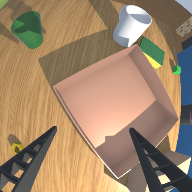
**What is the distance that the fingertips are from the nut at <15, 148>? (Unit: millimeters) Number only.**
250

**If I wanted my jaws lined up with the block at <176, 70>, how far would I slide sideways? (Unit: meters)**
0.296 right

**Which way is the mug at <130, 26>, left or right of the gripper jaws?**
right

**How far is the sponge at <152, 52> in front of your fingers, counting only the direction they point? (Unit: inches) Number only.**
8.3

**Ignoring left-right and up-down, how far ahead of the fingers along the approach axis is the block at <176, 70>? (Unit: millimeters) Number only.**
230

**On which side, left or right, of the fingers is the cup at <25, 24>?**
left

